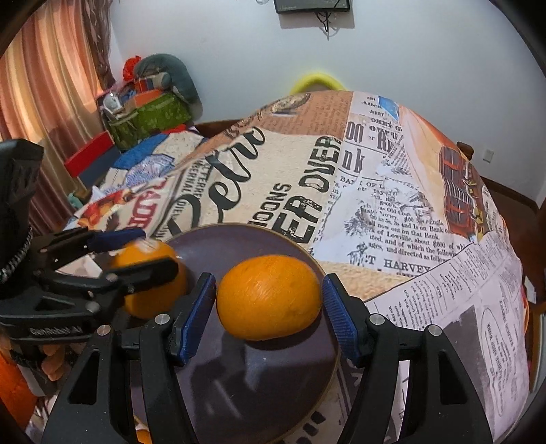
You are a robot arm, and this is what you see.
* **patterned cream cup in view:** No
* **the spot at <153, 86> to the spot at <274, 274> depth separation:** 1.010 m
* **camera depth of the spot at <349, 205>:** 0.229 m
